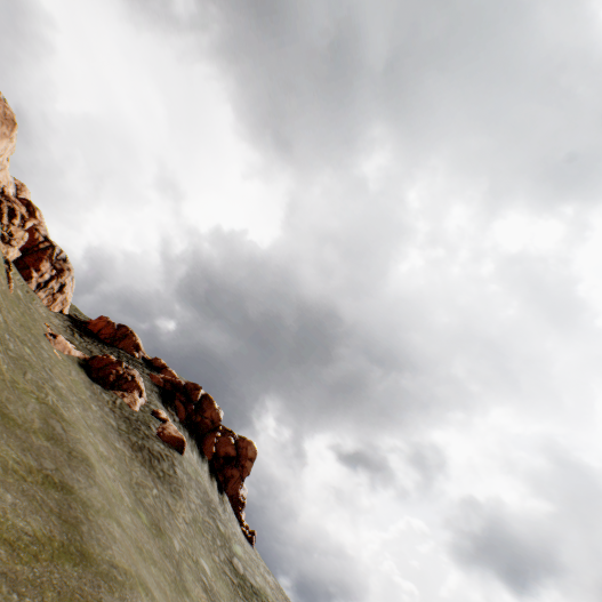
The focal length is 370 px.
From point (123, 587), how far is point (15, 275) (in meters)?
31.4

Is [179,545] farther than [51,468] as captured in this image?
Yes

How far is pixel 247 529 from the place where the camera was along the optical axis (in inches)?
1754

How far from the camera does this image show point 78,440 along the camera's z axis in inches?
637

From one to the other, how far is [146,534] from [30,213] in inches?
1427

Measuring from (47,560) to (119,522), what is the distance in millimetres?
5923

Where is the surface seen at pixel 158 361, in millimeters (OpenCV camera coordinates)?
(-18124, 7631, 44853)

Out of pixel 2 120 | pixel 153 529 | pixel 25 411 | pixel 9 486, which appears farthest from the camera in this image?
pixel 2 120

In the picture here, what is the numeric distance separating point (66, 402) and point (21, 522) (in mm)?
12091

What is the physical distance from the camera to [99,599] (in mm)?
8783

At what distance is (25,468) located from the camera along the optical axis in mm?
10879

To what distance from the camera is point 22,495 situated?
31.7 feet

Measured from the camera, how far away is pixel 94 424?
2171 centimetres

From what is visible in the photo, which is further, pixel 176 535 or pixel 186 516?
pixel 186 516

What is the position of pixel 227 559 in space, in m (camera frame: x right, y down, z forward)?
(-5.34, 18.35, 25.50)

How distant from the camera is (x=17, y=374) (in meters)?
16.2

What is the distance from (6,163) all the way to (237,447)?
58.4 meters

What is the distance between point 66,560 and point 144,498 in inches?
477

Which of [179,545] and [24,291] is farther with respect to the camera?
[24,291]

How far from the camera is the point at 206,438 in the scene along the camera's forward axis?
4088 centimetres

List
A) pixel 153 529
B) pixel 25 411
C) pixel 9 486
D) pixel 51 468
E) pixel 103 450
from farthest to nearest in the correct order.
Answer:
pixel 103 450 > pixel 153 529 > pixel 25 411 > pixel 51 468 > pixel 9 486

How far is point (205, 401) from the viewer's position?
141 ft

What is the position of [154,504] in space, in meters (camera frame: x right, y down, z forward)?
(-8.57, 11.78, 20.61)
